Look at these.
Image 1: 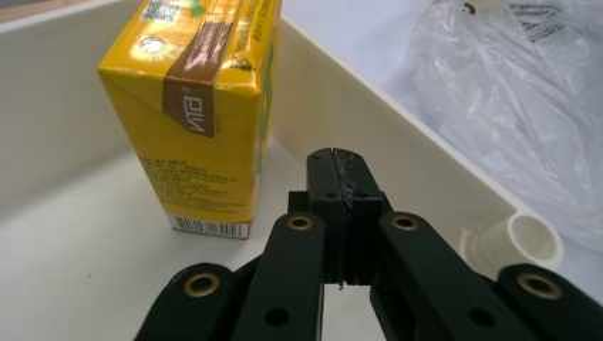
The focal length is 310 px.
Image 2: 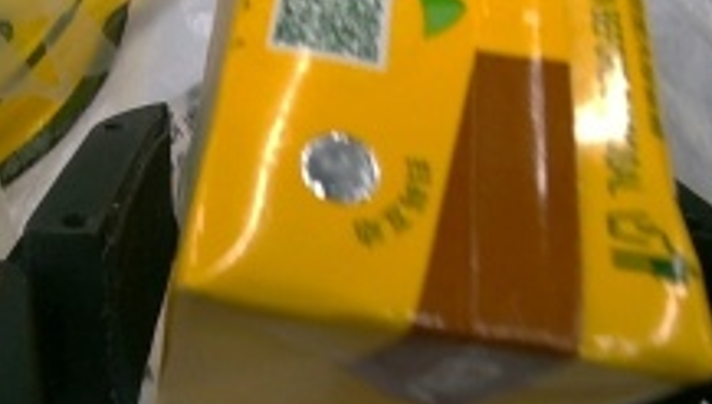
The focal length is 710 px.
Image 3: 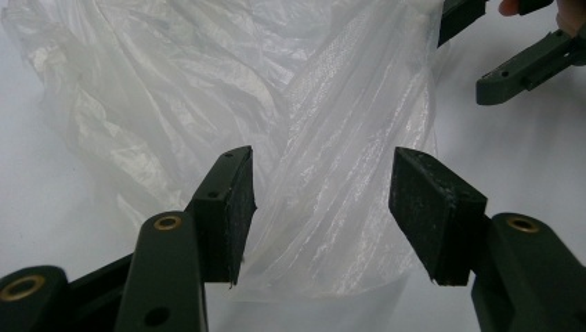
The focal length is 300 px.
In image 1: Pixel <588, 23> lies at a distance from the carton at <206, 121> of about 434 mm.
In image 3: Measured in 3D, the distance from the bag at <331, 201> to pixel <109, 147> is 121 mm.
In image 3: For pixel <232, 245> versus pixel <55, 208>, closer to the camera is pixel <232, 245>.
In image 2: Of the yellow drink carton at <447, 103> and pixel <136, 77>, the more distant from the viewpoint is pixel <136, 77>.
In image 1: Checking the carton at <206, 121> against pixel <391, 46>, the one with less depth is the carton at <206, 121>.
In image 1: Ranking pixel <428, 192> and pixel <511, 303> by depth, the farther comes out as pixel <428, 192>.
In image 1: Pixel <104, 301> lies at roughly 143 mm from the camera.
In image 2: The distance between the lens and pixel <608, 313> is 53 mm.
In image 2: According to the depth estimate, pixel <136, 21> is 172 mm from the camera.
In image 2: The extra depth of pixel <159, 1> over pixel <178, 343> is 122 mm.
